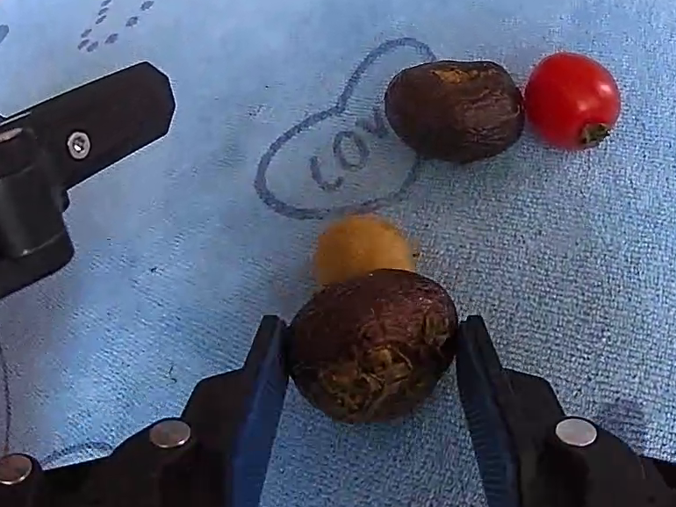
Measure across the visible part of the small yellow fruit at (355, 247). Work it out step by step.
Actual size ≈ 2.5 cm
Endpoints: (313, 255), (407, 238)
Apparent size = √((407 - 313)² + (255 - 238)²) = 96 px
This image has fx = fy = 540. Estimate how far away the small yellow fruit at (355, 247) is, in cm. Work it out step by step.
Depth = focal length × actual size / apparent size = 540 × 2.5 / 96 = 14.1 cm
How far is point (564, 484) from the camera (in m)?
0.069
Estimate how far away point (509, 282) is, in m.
0.138
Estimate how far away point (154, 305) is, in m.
0.164
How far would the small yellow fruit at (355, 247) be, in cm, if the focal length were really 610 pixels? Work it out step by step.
Depth = focal length × actual size / apparent size = 610 × 2.5 / 96 = 15.9 cm
